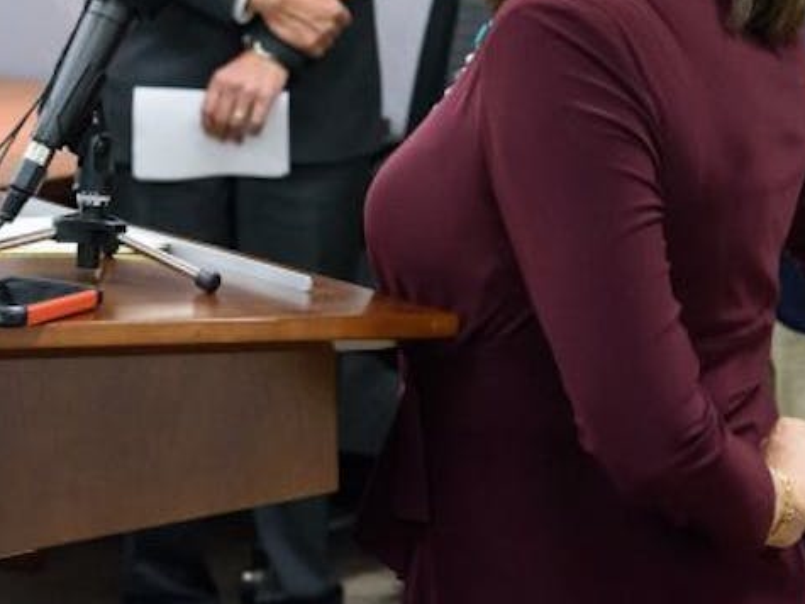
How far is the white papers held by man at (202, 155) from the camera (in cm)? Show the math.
Endpoints: (131, 134), (289, 134)
Real span ≈ 24.8 cm
Apparent span = 289 − 131 = 158 px
Focal length ≈ 2840 px
Depth = focal length × real span ÷ apparent span = 2840 × 24.8 ÷ 158 = 445.8 cm
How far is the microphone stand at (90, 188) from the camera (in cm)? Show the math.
Endpoints: (105, 124), (77, 267)
Real span ≈ 11.5 cm
Apparent span = √((105 − 77)² + (267 − 124)²) = 146 px
Depth = focal length × real span ÷ apparent span = 2840 × 11.5 ÷ 146 = 223.7 cm
